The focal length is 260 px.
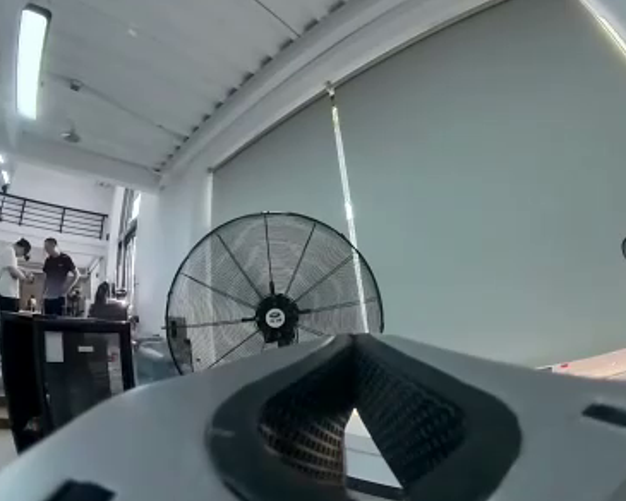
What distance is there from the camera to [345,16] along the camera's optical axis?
1.252 meters

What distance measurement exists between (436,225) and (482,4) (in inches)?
54.93

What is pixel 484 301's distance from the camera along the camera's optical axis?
1.003 meters

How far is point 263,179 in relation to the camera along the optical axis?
83.34 inches

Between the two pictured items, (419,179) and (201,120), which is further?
(201,120)

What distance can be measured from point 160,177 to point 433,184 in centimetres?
349.8

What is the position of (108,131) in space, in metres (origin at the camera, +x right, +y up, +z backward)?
(-2.265, 1.186, -2.280)

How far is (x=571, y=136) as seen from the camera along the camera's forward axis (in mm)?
724

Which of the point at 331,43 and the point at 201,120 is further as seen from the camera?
the point at 201,120

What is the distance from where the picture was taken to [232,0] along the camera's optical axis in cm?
118.3

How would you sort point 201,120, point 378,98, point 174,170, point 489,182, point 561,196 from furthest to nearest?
point 174,170 → point 201,120 → point 378,98 → point 489,182 → point 561,196

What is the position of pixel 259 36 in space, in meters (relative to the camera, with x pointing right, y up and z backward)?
(-0.437, 1.530, -1.497)

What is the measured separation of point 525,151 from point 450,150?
0.368 metres

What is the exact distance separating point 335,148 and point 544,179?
4.034ft

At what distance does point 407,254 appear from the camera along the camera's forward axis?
1.261 m

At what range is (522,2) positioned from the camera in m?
0.758

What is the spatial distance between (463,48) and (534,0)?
0.559 meters

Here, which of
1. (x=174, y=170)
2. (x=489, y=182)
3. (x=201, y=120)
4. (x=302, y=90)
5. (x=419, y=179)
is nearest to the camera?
(x=489, y=182)

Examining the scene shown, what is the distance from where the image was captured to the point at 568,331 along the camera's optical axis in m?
0.758

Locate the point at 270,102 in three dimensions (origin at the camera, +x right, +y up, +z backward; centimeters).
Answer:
(-37.4, 118.4, -187.5)

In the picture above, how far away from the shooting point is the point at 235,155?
8.094 feet

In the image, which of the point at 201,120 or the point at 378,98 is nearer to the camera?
the point at 378,98

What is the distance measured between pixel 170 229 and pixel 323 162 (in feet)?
7.311
